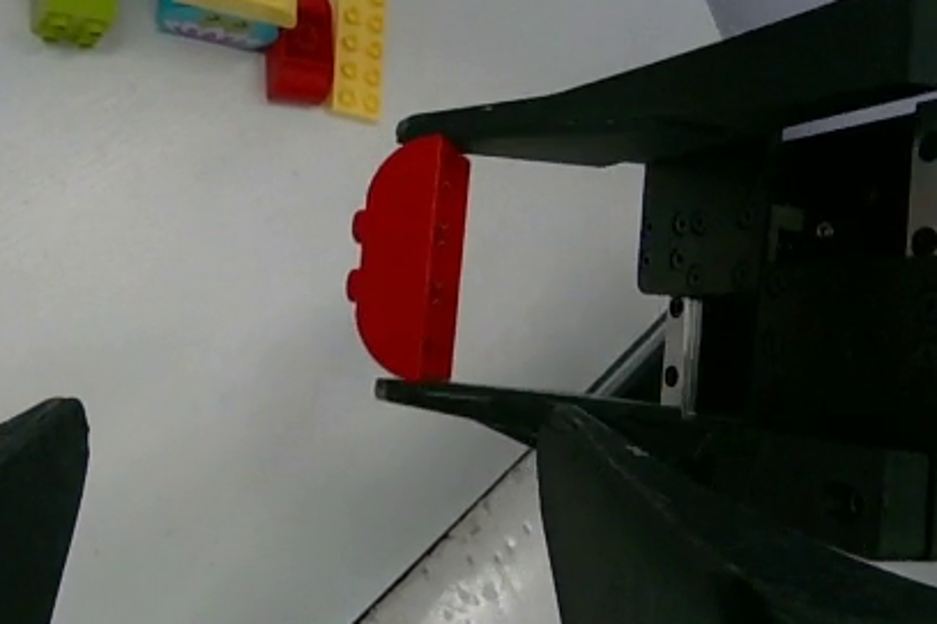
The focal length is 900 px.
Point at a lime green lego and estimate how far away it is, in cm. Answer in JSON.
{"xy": [74, 5], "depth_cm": 39.6}
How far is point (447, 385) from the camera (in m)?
0.224
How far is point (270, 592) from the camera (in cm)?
45.9
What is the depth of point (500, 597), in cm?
53.7
